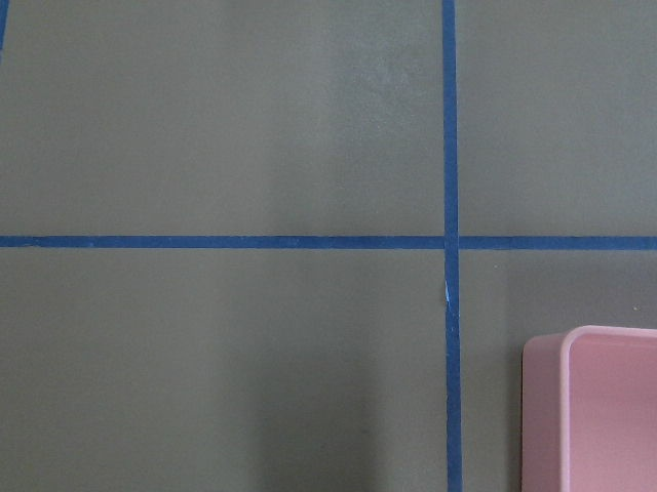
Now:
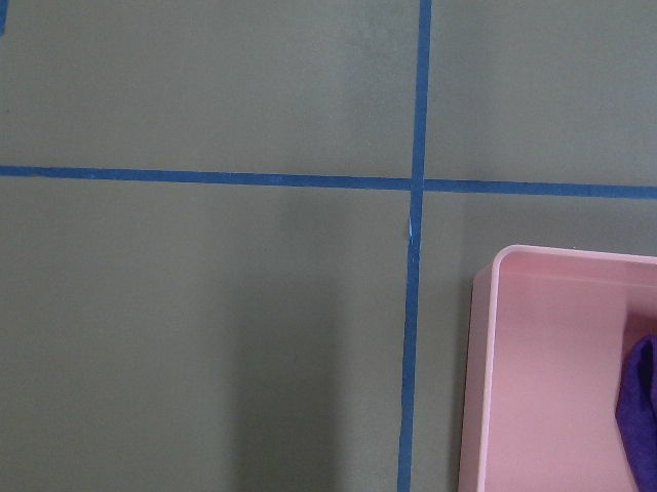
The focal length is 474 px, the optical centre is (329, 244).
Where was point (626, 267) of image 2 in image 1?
out of view
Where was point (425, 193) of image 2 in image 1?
[461, 251]
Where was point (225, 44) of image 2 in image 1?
[232, 96]
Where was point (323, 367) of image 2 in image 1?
[356, 455]
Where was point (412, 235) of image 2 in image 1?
[449, 299]
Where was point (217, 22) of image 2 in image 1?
[222, 72]
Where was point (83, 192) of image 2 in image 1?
[81, 262]
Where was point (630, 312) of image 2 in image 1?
out of view
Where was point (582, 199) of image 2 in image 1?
[639, 253]
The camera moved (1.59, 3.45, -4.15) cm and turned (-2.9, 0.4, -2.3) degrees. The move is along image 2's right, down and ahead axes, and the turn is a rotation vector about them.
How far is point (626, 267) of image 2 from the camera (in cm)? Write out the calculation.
Same point in image 1: out of view, so can't triangulate
Depth by eye ≈ 30.8 cm
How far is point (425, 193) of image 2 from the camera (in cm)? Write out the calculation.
Same point in image 1: (461, 251)
Lens distortion: small
Corrected for the turn = (461, 251) rotated by (2.9, -0.4, 2.3) degrees = (458, 232)
Disparity in y = 232 - 193 = 39 px
Pixels from centre = 232 - 244 = -12 px
Depth = (focal length * move down - pixels from centre * move ahead) / disparity = (474 * 3.45 - (-12) * (-4.15)) / 39 = (1635.3 - 49.8) / 39 = 1585.5 / 39 = 40.7 cm
